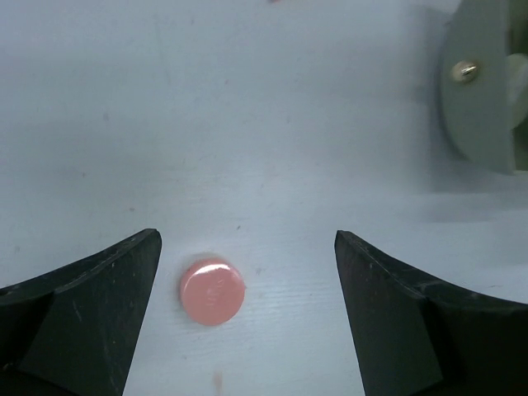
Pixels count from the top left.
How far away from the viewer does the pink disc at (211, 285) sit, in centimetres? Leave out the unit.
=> 27.1
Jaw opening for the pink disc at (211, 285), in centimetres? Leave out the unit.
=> 5.7
